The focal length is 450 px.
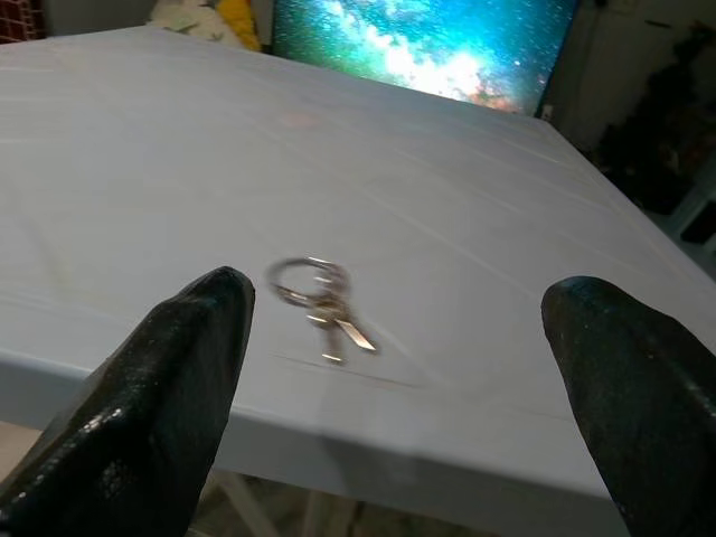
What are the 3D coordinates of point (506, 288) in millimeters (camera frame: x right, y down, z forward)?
(102, 14, 305)

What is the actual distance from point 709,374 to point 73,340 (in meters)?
0.225

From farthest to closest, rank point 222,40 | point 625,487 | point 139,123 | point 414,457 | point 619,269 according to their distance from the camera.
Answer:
1. point 222,40
2. point 139,123
3. point 619,269
4. point 414,457
5. point 625,487

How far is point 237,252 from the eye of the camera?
0.280 meters

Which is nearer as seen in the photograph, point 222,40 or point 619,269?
point 619,269

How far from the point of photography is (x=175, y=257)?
0.264 metres

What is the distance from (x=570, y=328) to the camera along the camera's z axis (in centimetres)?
9.3

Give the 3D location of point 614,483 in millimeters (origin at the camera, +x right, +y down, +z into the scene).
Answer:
(45, 37, 78)

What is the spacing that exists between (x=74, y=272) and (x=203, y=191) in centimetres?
12.1

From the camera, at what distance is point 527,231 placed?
1.295 ft

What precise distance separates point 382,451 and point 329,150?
0.342m

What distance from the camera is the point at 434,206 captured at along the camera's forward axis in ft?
1.302

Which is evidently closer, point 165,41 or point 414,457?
point 414,457

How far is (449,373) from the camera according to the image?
0.228m

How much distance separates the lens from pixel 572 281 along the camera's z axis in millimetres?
96

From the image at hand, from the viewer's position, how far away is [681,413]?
0.205ft

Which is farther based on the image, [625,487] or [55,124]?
[55,124]

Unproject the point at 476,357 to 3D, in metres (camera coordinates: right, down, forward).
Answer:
(0.064, 0.047, 0.240)

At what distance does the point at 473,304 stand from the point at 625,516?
0.208 meters

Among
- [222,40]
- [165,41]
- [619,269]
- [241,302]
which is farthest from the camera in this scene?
[222,40]

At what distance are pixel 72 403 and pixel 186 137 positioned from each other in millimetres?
411

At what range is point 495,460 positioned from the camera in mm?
191

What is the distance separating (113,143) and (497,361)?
1.152 ft
